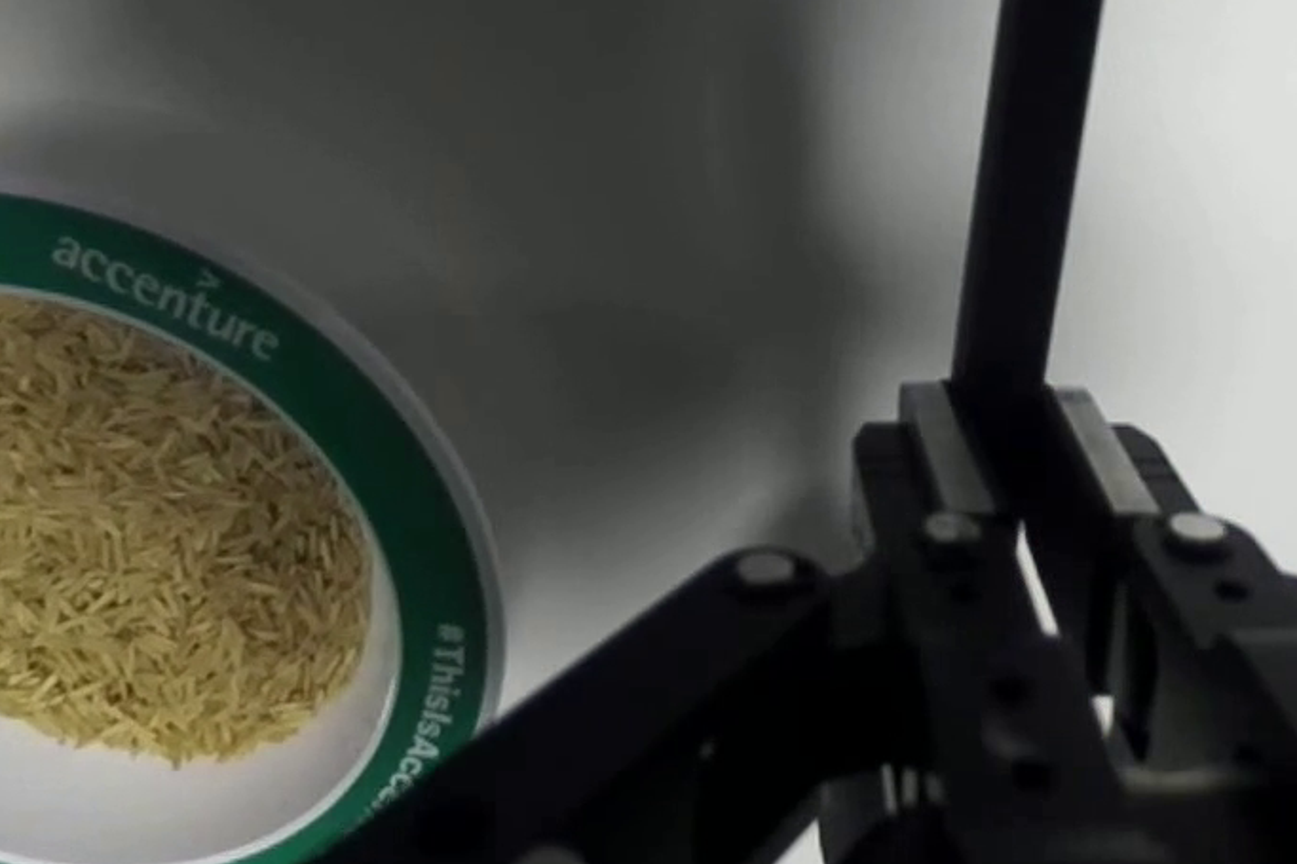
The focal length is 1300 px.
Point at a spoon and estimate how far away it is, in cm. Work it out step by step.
Location: (1045, 101)
Edges: (981, 151), (1077, 164)
Span in the image = sqrt((1077 - 981)^2 + (164 - 151)^2) = 97 px
Real span ≈ 1.1 cm
Distance = focal length * real span / span in the image = 1300 * 1.1 / 97 = 14.7 cm
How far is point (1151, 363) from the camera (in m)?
0.27
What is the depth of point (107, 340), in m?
0.25
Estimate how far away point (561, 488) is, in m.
0.28
